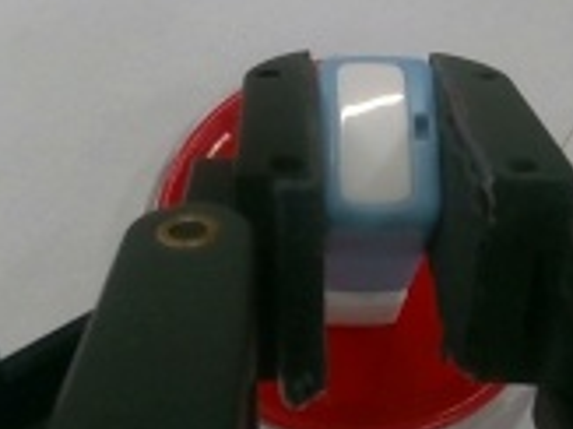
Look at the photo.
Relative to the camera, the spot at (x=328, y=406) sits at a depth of 131 mm.
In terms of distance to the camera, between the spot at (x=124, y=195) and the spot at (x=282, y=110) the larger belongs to the spot at (x=124, y=195).
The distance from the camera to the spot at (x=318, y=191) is 86 mm.
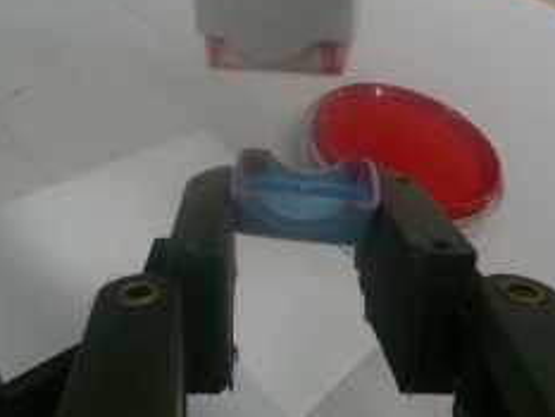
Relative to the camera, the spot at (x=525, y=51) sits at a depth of 319 mm.
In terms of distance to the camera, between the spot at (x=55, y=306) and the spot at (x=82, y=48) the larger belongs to the spot at (x=82, y=48).
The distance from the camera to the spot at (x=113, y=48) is 226 mm.
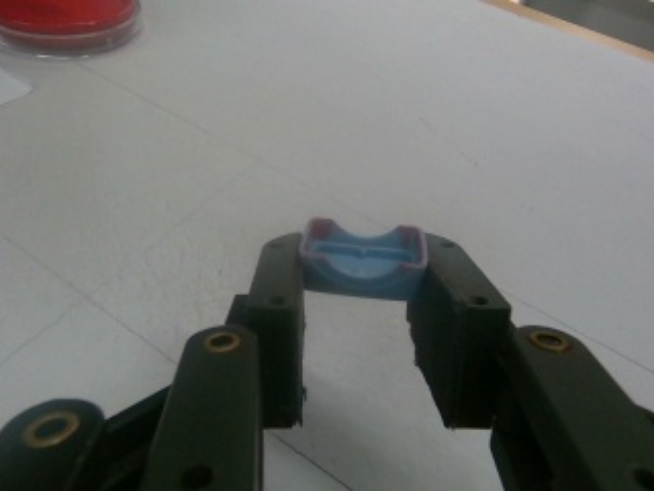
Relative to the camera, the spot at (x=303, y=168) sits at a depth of 198 mm.
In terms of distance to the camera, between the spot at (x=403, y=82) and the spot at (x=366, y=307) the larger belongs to the spot at (x=403, y=82).
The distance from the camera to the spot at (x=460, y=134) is 238 mm.
